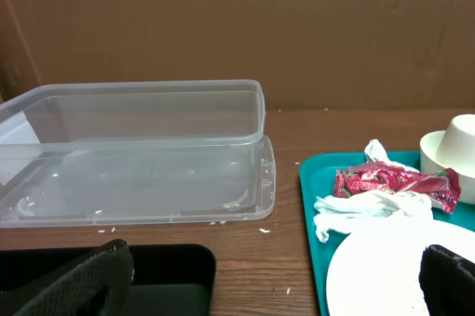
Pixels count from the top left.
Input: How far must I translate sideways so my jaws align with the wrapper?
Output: 12.6 centimetres to the right
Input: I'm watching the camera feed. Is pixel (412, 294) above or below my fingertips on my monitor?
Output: below
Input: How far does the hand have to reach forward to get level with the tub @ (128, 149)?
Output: 19.6 centimetres
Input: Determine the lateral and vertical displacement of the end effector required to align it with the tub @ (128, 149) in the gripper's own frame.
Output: 14.7 centimetres to the left, then 5.8 centimetres down
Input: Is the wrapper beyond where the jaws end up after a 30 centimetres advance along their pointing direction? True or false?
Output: false
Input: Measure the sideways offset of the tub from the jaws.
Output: 14.7 centimetres to the left
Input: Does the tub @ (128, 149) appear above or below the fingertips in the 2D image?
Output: above
